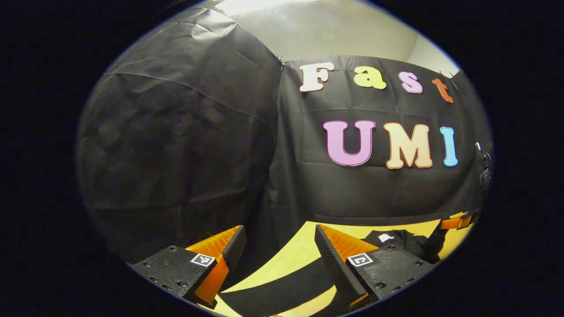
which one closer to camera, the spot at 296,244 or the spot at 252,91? the spot at 296,244
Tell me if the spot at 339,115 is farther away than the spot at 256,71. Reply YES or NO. YES
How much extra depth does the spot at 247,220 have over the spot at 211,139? 8.6 inches
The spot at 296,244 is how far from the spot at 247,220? 13.0 inches
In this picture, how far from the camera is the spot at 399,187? 22.7 inches
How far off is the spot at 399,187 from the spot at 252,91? 40.2 inches
